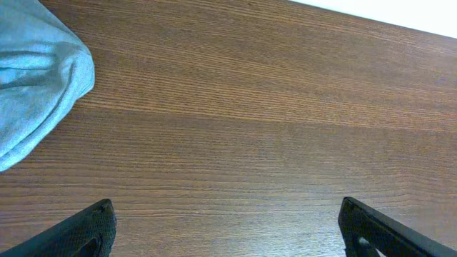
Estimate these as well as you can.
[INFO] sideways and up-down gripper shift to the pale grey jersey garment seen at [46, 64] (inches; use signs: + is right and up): -6.3, +1.3
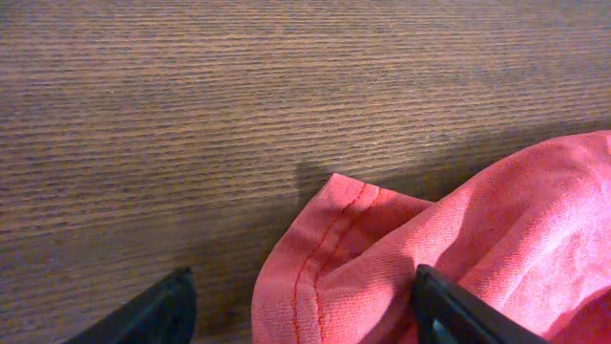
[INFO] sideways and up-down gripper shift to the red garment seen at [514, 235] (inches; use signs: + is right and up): +2.7, +0.4
